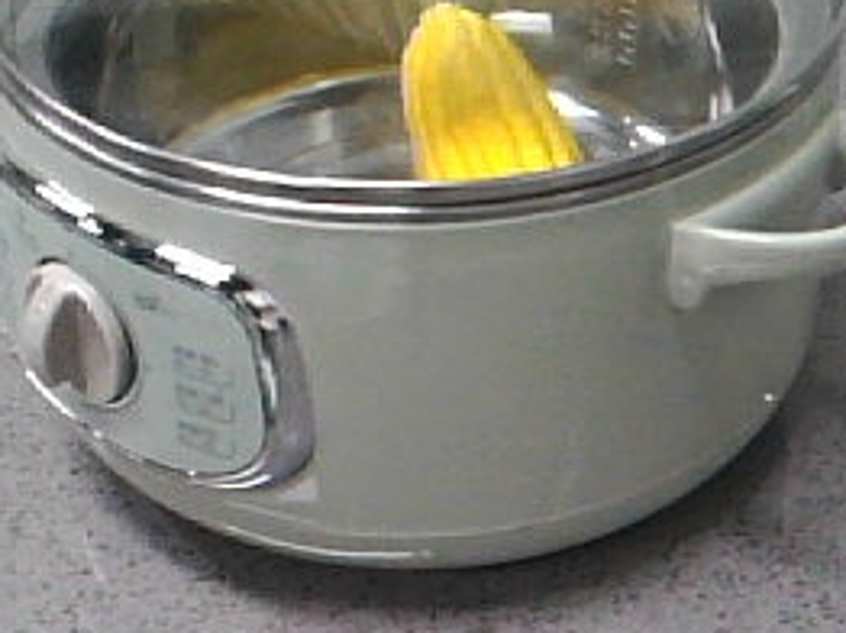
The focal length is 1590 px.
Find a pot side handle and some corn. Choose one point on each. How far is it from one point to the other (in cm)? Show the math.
Pot side handle: pixel (711, 256), depth ~ 37.3 cm
Corn: pixel (482, 121), depth ~ 46.3 cm
Offset in the image plane ~ 6.9 cm
Depth offset = 46.3 - 37.3 = 9.0 cm
Distance = sqrt(offset in the image plane**2 + depth offset**2) = sqrt(6.9**2 + 9.0**2) = 11.3 cm
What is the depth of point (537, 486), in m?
0.41
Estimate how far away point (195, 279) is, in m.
0.37
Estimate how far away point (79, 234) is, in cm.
39.0
